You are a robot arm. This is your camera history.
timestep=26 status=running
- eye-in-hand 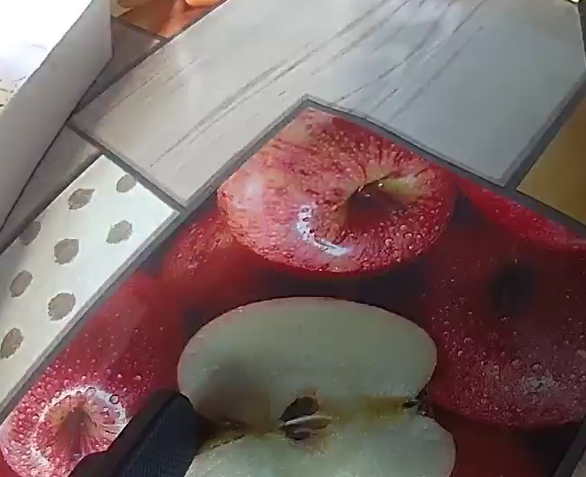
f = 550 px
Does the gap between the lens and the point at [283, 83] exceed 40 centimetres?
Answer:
no
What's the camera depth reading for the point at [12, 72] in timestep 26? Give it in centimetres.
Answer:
23.6
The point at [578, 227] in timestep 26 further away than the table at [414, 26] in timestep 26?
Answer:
no
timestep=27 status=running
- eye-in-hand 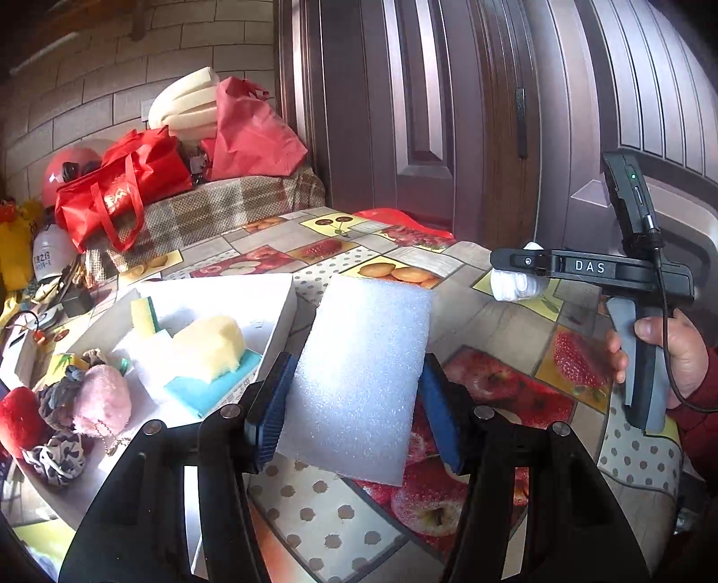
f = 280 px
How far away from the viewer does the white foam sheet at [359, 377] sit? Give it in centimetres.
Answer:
10.4
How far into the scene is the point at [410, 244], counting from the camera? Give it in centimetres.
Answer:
46.5
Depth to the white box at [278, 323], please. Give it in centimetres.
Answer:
22.8
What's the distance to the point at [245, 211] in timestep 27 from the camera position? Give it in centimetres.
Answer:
69.7
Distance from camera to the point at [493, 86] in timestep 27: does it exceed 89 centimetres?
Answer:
no
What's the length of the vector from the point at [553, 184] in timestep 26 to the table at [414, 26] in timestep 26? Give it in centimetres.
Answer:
8.8
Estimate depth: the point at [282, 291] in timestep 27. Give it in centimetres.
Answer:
30.9
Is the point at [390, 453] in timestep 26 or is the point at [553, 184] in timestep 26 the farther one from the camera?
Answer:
point at [553, 184] in timestep 26
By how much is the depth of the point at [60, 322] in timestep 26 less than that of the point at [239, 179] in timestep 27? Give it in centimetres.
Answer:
51.4
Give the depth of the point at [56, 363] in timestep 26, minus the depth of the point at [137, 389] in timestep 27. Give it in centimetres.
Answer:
-4.9
